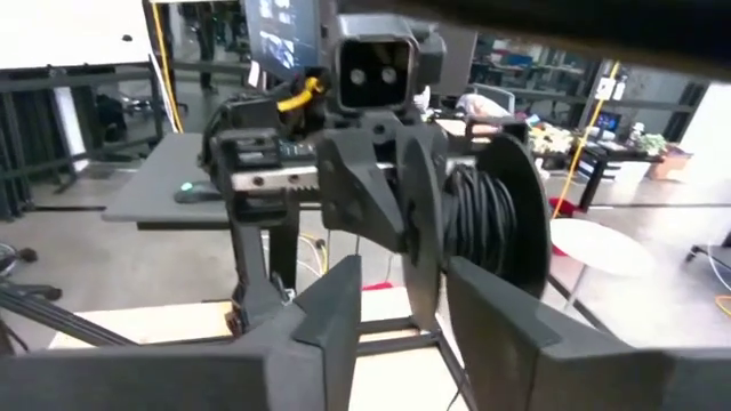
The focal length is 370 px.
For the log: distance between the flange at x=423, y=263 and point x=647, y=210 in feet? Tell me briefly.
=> The actual distance between the flange at x=423, y=263 and point x=647, y=210 is close to 14.5 feet.
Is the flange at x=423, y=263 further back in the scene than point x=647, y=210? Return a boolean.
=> false
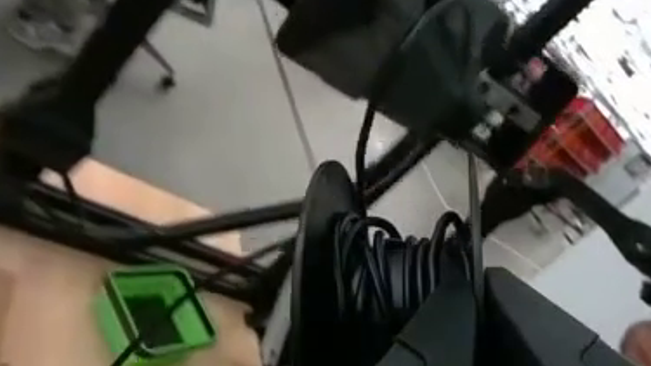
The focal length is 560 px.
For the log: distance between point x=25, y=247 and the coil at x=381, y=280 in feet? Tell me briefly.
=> The actual distance between point x=25, y=247 and the coil at x=381, y=280 is close to 2.2 feet.
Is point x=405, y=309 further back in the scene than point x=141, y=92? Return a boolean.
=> false
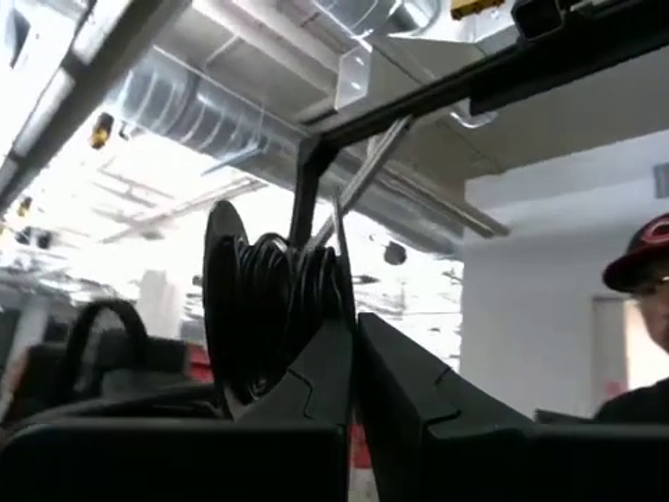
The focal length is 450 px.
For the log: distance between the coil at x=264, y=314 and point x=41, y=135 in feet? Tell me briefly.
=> The actual distance between the coil at x=264, y=314 and point x=41, y=135 is close to 8.2 feet.
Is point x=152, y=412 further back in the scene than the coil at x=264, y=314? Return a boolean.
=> true
